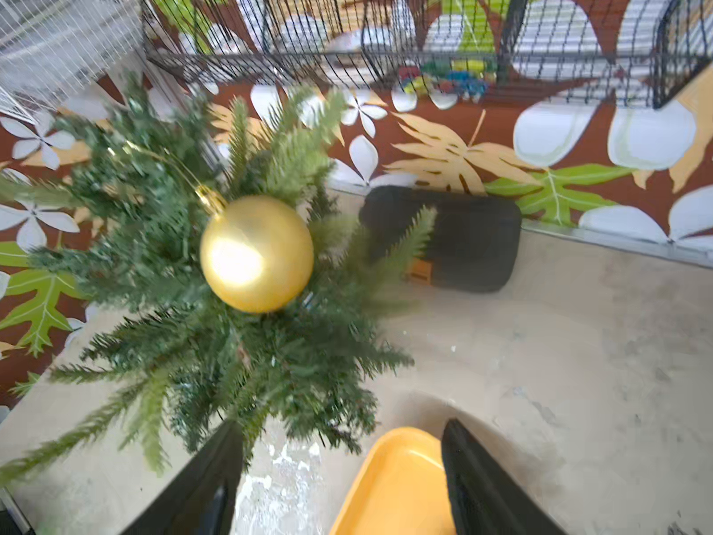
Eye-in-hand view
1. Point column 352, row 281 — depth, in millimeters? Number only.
220
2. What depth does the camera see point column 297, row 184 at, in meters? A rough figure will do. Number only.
0.17
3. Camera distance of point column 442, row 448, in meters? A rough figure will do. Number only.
0.10
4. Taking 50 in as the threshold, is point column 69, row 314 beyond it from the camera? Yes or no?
No
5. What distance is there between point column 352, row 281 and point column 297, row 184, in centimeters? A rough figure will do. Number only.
8
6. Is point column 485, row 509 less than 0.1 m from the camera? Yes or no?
Yes
